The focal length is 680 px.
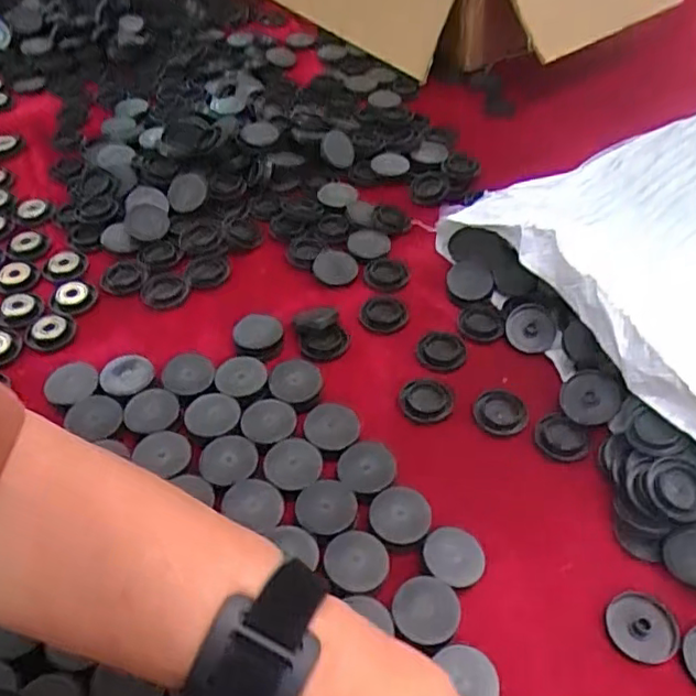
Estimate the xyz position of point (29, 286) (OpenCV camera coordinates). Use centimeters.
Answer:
(-23.3, -4.5, 49.4)

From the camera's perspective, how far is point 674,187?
0.44 metres

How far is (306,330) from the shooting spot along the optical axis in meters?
0.45

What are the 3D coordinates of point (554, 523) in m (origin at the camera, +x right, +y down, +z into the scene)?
(0.114, 0.097, 0.372)

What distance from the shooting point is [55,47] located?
2.401ft

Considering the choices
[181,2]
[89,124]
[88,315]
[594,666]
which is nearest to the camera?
[594,666]

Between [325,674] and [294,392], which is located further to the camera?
[294,392]

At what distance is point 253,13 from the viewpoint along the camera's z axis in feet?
2.66

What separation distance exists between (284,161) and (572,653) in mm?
435

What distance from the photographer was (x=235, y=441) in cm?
39.2

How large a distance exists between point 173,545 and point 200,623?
2.7cm

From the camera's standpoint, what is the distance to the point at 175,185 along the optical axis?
552 millimetres

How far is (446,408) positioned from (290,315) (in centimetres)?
12.3

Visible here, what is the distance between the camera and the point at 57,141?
61.6 cm

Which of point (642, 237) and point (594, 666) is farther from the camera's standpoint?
point (642, 237)

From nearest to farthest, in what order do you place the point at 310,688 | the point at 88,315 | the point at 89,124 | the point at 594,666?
the point at 310,688, the point at 594,666, the point at 88,315, the point at 89,124

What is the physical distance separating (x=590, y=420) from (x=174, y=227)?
1.089ft

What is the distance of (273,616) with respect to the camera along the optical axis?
0.23m

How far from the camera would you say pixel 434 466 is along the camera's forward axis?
39.7cm

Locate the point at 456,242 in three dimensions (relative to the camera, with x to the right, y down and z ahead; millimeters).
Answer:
(82, -80, 513)

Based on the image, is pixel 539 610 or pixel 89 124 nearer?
pixel 539 610

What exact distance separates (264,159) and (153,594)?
0.41m

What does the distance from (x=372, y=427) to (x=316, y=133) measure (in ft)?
1.01
